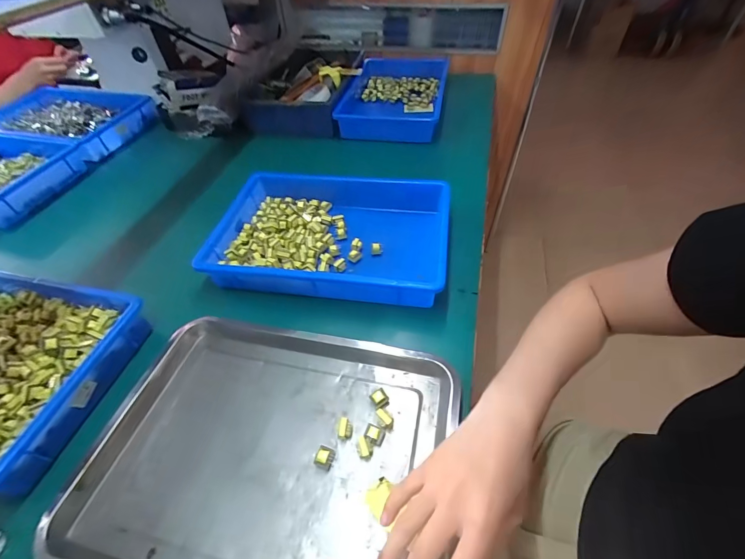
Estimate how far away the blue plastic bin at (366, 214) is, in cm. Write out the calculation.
Edge pixels: (195, 255), (446, 268)
Actual size ≈ 41.8 cm
Size in pixels = √((446 - 195)² + (268 - 255)²) = 251 px
Focal length ≈ 340 px
Depth = focal length × actual size / size in pixels = 340 × 41.8 / 251 = 56.6 cm
